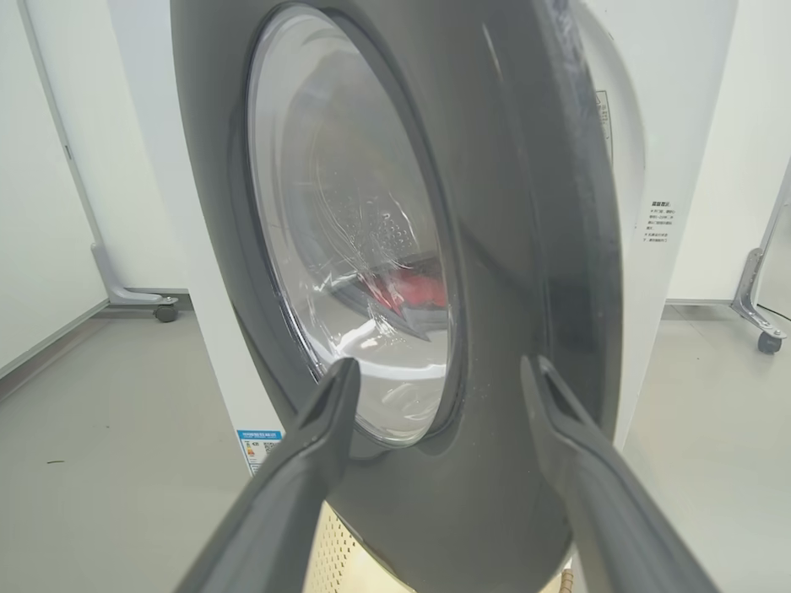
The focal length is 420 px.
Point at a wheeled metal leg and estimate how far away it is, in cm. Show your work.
Pixel: (769, 342)
Opposite edges: (744, 267), (766, 352)
Size in the image = √((766 - 744)² + (352 - 267)²) = 88 px
Real size ≈ 22.5 cm
Depth = focal length × real size / size in the image = 420 × 22.5 / 88 = 107.4 cm
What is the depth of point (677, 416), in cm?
80.5
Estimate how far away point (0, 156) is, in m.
0.83
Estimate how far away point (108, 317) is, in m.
1.23
